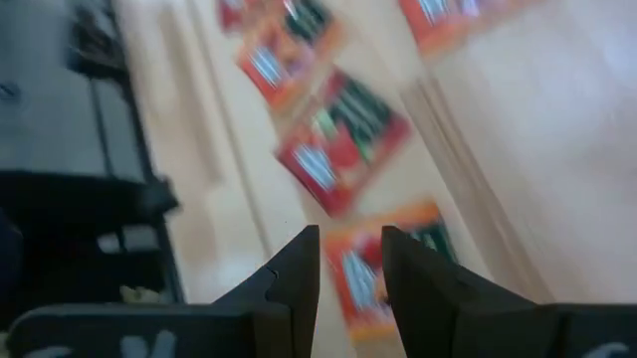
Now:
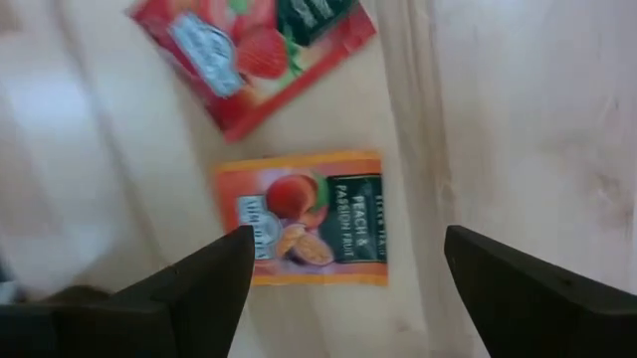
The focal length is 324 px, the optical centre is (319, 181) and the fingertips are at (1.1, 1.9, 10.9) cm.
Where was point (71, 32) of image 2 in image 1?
[244, 172]
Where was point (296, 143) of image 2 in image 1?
[375, 209]
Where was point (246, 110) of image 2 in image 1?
[341, 194]
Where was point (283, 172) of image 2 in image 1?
[369, 230]
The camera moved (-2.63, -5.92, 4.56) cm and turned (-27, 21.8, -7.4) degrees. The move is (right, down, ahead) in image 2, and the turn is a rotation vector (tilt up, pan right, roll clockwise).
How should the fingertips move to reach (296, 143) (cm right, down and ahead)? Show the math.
Same point in image 1: (375, 209)
Lens distortion: small
With the camera's turn undone = (375, 209) rotated by (27, -21.8, 7.4) degrees = (254, 47)
Disparity in y = 47 - 143 = -96 px
Pixels from centre = 47 - 181 = -134 px
Depth = (focal length * move down - pixels from centre * move ahead) / disparity = (324 * (-5.92) - (-134) * 4.56) / (-96) = (-1918.08 - (-611.04)) / (-96) = -1307.04 / (-96) = 13.6 cm
Right of the camera = (x - centre x) * depth / focal length = (296 - 319) * 13.6 / 324 = -1.0 cm
Down from the camera = (y - centre y) * depth / focal length = (143 - 181) * 13.6 / 324 = -1.6 cm
Offset = (right, down, depth) - fingertips = (-1.0, -1.6, 13.6) - (1.1, 1.9, 10.9) = (-2.1, -3.5, 2.7) cm
If I closed now, would that point be between the fingertips? no
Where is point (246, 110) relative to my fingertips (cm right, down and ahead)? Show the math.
Same point in image 1: (341, 194)
Lens distortion: small
With the camera's turn undone = (341, 194) rotated by (27, -21.8, 7.4) degrees = (217, 21)
Disparity in y = 21 - 110 = -89 px
Pixels from centre = 21 - 181 = -160 px
Depth = (focal length * move down - pixels from centre * move ahead) / disparity = (324 * (-5.92) - (-160) * 4.56) / (-89) = (-1918.08 - (-729.6)) / (-89) = -1188.48 / (-89) = 13.4 cm
Right of the camera = (x - centre x) * depth / focal length = (246 - 319) * 13.4 / 324 = -3.0 cm
Down from the camera = (y - centre y) * depth / focal length = (110 - 181) * 13.4 / 324 = -2.9 cm
Offset = (right, down, depth) - fingertips = (-3.0, -2.9, 13.4) - (1.1, 1.9, 10.9) = (-4.1, -4.8, 2.5) cm
If I closed now, would that point be between the fingertips? no
